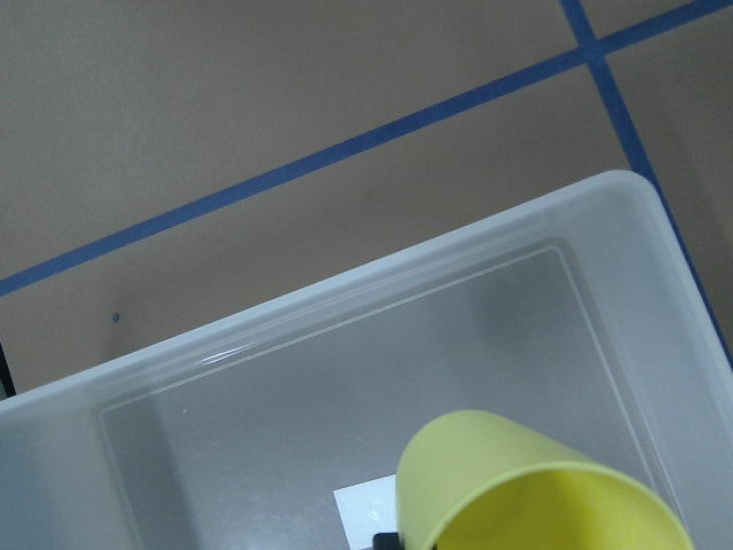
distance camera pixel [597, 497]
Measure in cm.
Seen from the camera, pixel [597, 497] lies at a depth of 20.3 centimetres.

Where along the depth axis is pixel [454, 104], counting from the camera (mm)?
The range from the camera to pixel [454, 104] is 303 millimetres.

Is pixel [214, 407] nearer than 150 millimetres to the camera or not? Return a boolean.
false

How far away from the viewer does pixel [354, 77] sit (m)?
The camera is separated from pixel [354, 77] by 0.313 metres.

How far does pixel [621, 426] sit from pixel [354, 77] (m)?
The Euclidean distance from pixel [354, 77] to pixel [621, 426] measures 0.244 metres.

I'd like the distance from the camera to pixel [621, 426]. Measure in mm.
Seen from the camera, pixel [621, 426] lies at a depth of 281 millimetres.

